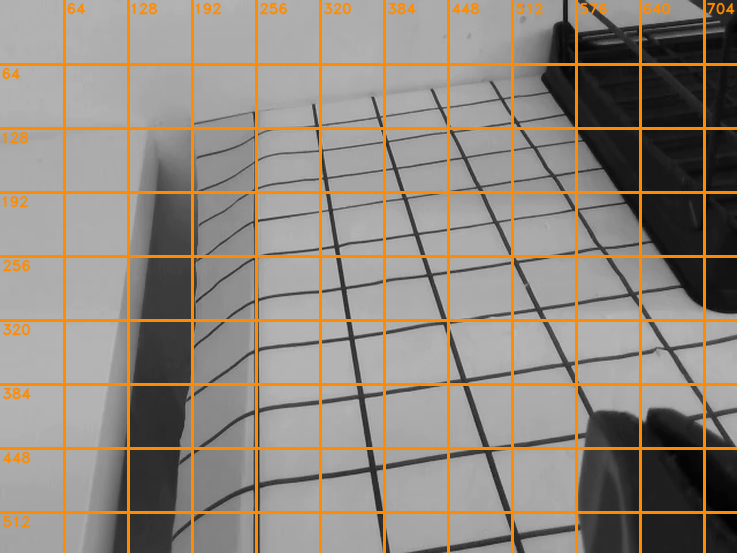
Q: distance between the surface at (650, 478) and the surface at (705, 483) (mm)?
8 millimeters

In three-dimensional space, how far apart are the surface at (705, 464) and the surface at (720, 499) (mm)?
6 millimeters

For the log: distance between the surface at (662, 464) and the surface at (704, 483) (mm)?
5 millimeters

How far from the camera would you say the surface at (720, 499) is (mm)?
90 millimeters

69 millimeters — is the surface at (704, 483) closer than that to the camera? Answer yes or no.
no

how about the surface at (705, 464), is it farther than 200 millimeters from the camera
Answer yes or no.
no

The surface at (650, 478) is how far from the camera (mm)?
90 millimeters

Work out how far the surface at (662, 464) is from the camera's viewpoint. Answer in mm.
93 millimeters

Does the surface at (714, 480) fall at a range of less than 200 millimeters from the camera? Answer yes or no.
yes

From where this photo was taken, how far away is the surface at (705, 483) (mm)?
92 millimeters

